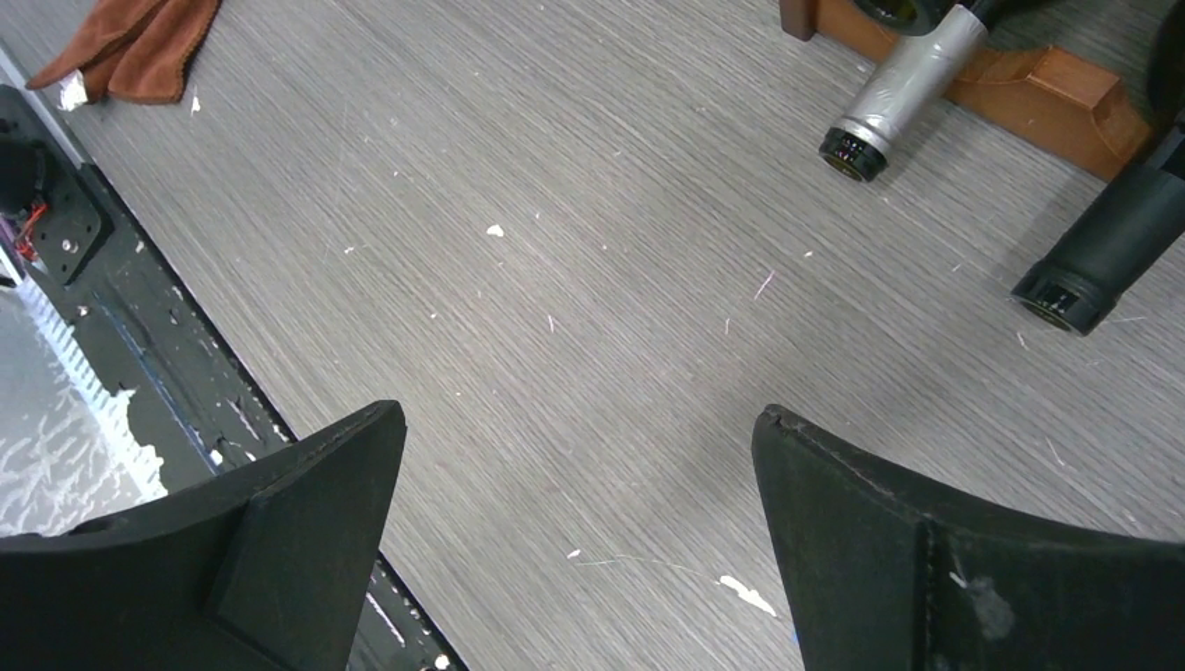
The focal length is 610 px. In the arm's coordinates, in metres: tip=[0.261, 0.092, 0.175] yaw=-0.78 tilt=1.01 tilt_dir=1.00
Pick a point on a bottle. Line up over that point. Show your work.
Bottle: pixel (1129, 227)
Spot straight below the gripper: (683, 409)
Gap right in the image ≈ 0.167 m
Gap up in the image ≈ 0.063 m
Image right, in the arm's axes = (cos(yaw), sin(yaw)) = (cos(-0.78), sin(-0.78)) = (0.711, -0.703)
Image up, in the arm's axes = (-sin(yaw), cos(yaw)) = (0.703, 0.711)
Move = gap right · image right + gap up · image up = 0.167 · (0.711, -0.703) + 0.063 · (0.703, 0.711) = (0.163, -0.073) m
Goal = tip + move = (0.261, 0.092) + (0.163, -0.073) = (0.424, 0.019) m
Distance to move = √(0.163² + (-0.073)²) = 0.179 m
Lined up before the move (within 0.02 m)? 0.179 ≥ 0.02, so no
